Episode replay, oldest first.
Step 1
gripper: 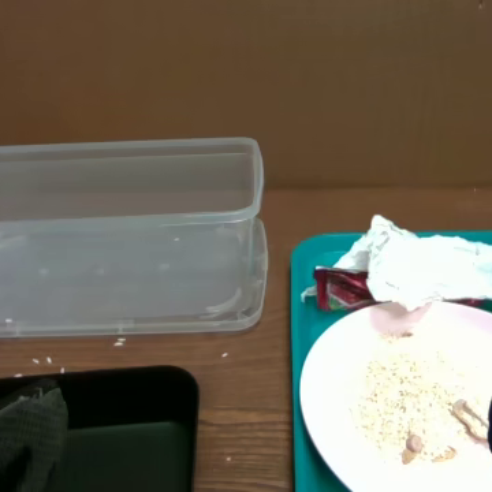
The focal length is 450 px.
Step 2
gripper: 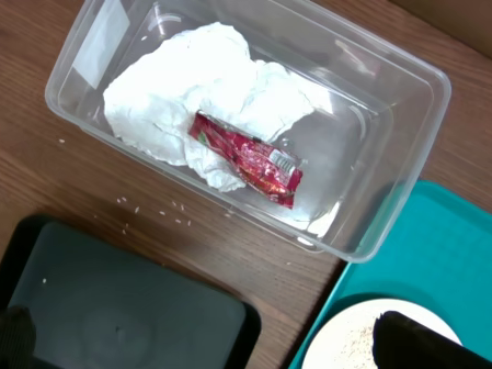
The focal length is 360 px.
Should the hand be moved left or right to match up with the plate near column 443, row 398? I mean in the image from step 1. right
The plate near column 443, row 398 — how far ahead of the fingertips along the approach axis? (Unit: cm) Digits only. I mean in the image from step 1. 14.5
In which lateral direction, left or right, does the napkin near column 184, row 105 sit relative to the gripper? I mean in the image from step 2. left
